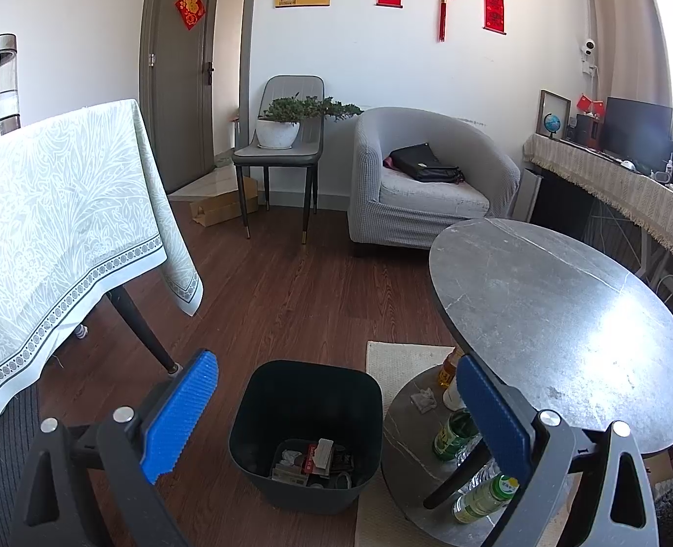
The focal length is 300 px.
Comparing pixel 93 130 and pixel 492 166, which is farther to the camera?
pixel 492 166

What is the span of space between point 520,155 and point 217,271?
184.3cm

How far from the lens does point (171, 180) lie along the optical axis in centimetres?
210.9

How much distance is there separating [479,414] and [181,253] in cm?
55.6

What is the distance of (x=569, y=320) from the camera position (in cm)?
26.5

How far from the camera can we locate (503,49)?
118.1 cm

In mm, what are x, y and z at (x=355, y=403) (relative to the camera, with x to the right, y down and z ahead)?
(36, 247, 534)

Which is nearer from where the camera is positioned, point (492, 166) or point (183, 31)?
point (492, 166)

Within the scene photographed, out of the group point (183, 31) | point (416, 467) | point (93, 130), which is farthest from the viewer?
point (183, 31)

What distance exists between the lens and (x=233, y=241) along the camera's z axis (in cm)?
146.2

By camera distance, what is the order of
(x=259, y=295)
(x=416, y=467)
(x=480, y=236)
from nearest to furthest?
1. (x=480, y=236)
2. (x=416, y=467)
3. (x=259, y=295)

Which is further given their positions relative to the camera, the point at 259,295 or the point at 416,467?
the point at 259,295

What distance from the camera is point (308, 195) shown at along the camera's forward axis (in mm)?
1368

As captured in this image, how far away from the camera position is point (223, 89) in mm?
2408

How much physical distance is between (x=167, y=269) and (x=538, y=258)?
0.65 metres

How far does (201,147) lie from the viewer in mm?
2387

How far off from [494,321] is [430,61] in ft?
5.44

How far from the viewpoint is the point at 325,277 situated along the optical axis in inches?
48.78

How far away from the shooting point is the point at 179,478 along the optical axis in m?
0.51

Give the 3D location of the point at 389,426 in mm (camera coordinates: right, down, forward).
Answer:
(110, 316, 559)

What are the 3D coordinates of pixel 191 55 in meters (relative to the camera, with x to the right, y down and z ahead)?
(-1.209, -1.818, 1.801)

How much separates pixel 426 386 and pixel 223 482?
522 mm

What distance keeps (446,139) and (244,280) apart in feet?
4.03
